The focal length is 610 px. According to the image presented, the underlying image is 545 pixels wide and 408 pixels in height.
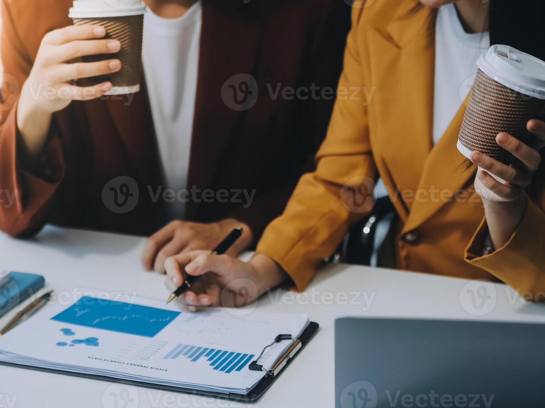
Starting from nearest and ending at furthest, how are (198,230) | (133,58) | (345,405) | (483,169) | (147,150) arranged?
(345,405) → (483,169) → (133,58) → (198,230) → (147,150)

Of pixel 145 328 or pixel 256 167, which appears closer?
pixel 145 328

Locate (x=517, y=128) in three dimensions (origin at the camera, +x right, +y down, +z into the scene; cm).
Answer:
(33, -10, 83)

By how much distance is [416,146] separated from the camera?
4.18ft

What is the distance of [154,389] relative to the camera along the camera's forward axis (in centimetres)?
83

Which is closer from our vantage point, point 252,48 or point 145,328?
point 145,328

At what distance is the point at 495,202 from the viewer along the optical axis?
96cm

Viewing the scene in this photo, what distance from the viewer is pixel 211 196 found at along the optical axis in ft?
5.25

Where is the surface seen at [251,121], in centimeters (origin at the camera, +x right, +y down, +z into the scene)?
(-5, -21, 152)

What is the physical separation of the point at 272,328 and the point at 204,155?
2.22ft

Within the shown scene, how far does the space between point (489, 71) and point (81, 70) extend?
70cm

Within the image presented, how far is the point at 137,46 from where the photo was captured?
1.09 meters

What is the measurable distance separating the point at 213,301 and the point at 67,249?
41 cm

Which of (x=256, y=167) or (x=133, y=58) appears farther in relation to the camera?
(x=256, y=167)

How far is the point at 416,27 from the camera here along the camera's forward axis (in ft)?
4.19

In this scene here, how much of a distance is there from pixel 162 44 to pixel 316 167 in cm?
47

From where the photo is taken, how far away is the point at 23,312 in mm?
1023

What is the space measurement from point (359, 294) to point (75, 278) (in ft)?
1.76

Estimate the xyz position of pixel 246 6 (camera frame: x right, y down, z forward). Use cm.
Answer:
(-6, -47, 147)

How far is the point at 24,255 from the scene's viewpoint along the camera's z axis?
1272mm

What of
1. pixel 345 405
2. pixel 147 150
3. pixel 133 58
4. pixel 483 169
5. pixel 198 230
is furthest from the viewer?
pixel 147 150

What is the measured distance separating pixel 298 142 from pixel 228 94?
220mm

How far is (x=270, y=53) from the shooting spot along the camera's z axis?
1.49 m
